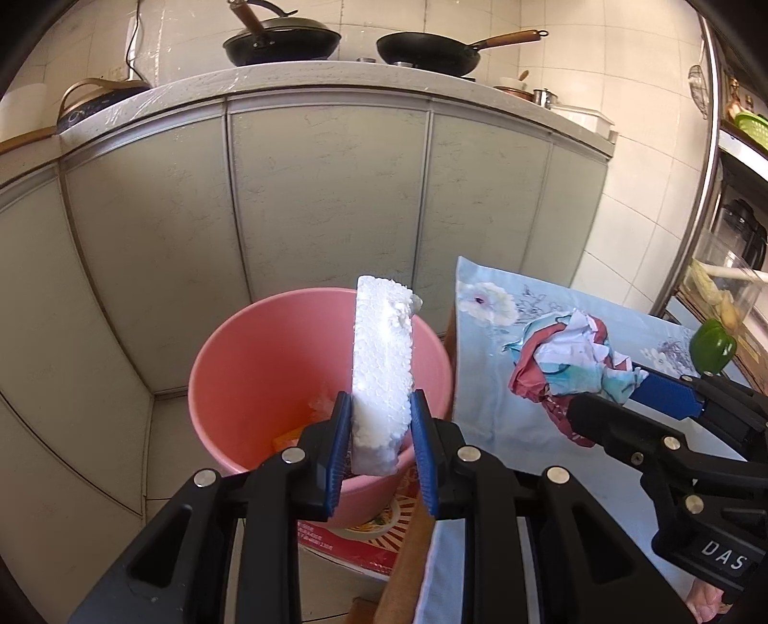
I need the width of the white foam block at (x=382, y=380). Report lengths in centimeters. 2.6 centimeters
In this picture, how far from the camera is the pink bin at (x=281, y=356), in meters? 0.334 meters
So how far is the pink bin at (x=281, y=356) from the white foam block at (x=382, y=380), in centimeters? 23.9 centimeters
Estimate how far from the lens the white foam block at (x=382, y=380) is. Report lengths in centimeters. 12.8 centimeters
